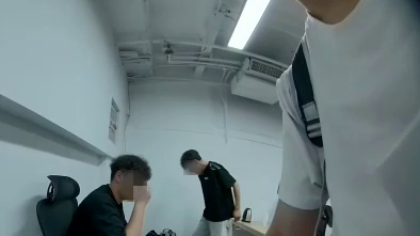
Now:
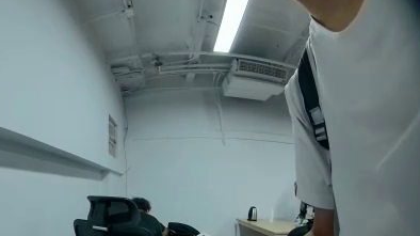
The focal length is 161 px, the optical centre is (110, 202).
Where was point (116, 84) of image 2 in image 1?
[123, 69]
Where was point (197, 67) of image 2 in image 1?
[208, 61]
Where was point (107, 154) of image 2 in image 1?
[106, 139]
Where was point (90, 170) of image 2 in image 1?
[87, 153]
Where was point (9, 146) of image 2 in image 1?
[2, 116]
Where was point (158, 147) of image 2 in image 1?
[159, 138]
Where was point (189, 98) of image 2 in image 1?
[195, 92]
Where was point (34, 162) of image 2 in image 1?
[28, 137]
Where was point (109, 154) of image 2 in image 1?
[108, 139]
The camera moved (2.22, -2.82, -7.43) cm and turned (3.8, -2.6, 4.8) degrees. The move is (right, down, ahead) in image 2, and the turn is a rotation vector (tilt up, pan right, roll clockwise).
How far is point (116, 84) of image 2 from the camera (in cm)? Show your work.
In image 1: (123, 69)
Lens distortion: too large to triangulate
Depth by eye ≈ 217.0 cm
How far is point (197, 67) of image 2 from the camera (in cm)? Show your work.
In image 1: (208, 61)
Lens distortion: too large to triangulate
Depth by eye ≈ 181.8 cm
